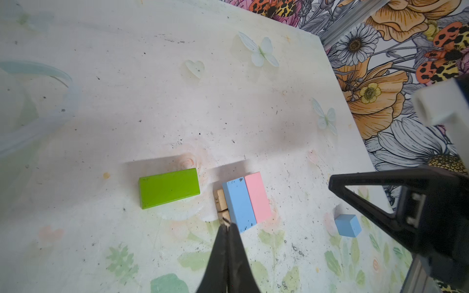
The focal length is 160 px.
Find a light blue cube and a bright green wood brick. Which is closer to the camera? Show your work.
Light blue cube: pixel (347, 224), depth: about 32.1 cm
Bright green wood brick: pixel (166, 187), depth: about 17.5 cm
Compare the depths: 17.5 < 32.1
Answer: bright green wood brick
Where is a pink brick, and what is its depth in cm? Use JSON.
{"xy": [256, 189], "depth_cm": 23.2}
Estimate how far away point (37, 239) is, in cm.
14.1
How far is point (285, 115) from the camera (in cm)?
36.0
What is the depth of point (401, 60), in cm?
49.5
